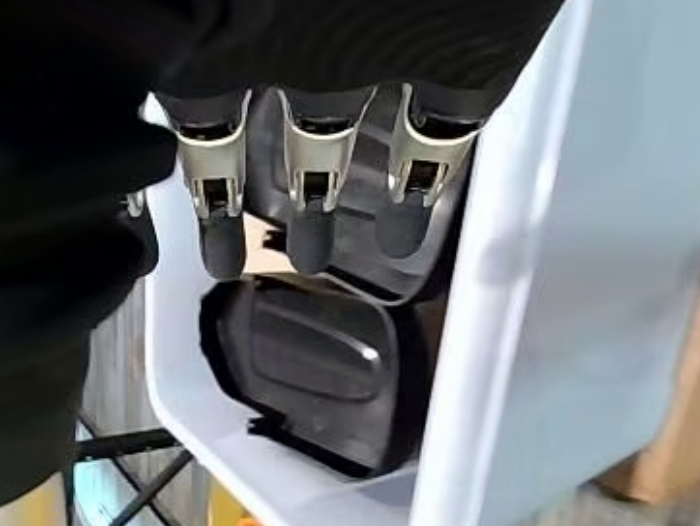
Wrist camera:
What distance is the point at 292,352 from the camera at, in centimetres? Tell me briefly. The point at 292,352 is at a depth of 48.1 centimetres.
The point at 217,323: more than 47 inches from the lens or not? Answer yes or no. no
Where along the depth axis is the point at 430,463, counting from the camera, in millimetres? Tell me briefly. The point at 430,463 is at a depth of 319 millimetres.
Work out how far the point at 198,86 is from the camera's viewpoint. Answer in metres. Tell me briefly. In this image, the depth of the point at 198,86 is roughly 0.085 metres.
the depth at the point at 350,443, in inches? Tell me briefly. Looking through the camera, the point at 350,443 is about 18.0 inches away.
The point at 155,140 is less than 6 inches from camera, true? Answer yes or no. yes
